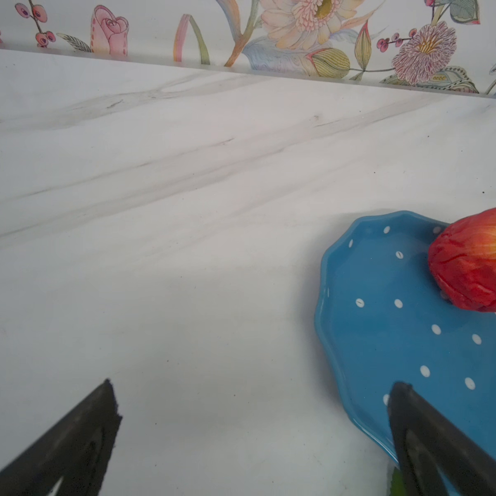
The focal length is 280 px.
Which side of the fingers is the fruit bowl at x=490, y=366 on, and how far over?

Right by 17.5 centimetres.

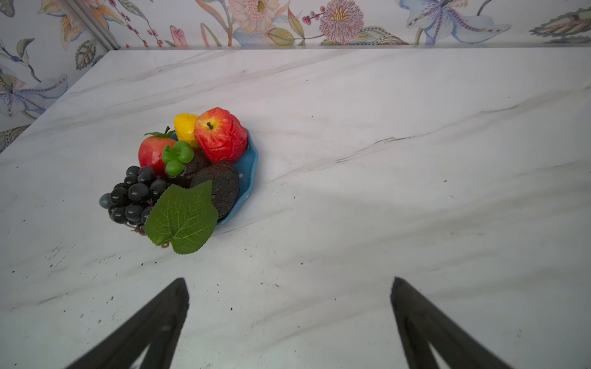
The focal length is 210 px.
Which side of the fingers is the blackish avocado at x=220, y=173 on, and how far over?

Left by 8.6 centimetres.

